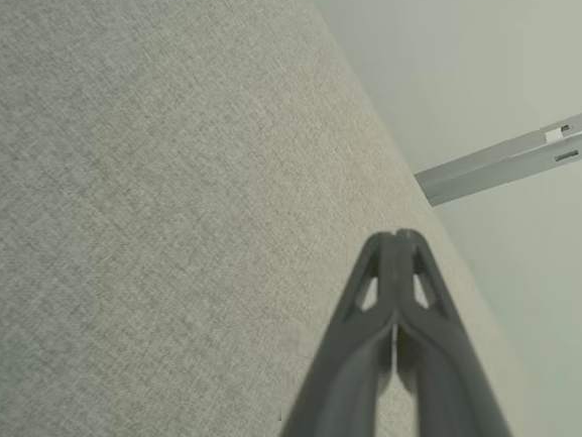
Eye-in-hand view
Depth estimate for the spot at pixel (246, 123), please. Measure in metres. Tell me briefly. The depth of the spot at pixel (246, 123) is 0.251 m.
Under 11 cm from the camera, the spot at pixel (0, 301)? no
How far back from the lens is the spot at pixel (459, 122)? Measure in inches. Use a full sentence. From where the picture was taken, the spot at pixel (459, 122) is about 29.0 in away.
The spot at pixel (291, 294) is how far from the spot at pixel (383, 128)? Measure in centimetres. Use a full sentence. The spot at pixel (383, 128) and the spot at pixel (291, 294) sit about 23.4 cm from each other.
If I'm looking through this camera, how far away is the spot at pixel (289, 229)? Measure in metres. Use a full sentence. In camera coordinates, the spot at pixel (289, 229) has a depth of 0.252 m.
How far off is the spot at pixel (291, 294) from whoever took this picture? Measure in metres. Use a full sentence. The z-distance from the camera to the spot at pixel (291, 294) is 0.237 m.
